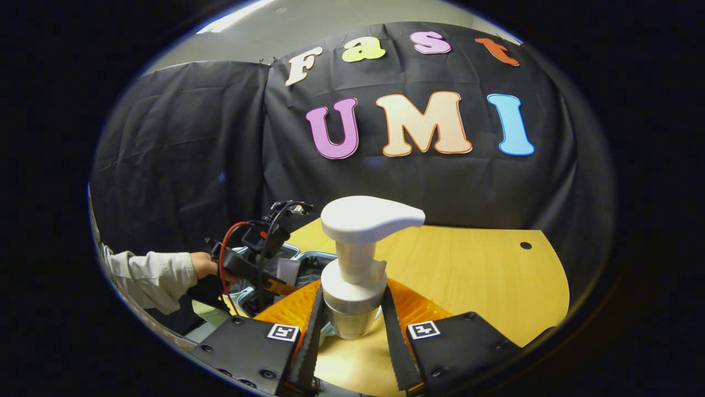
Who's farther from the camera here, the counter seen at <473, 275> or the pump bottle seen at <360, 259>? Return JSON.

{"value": "counter"}

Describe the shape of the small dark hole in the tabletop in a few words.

round, like an oval from here

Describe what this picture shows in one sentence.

A fisheye view shows a black gripper around a white-topped pump bottle above a wooden table, with a person's hand holding a dark device at left and colourful letters on a black curtain behind.

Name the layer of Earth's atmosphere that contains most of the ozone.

the stratosphere

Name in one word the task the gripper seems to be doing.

grasping

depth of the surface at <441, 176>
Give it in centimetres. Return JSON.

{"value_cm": 65.7}

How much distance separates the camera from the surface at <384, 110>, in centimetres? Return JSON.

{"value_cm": 66.8}

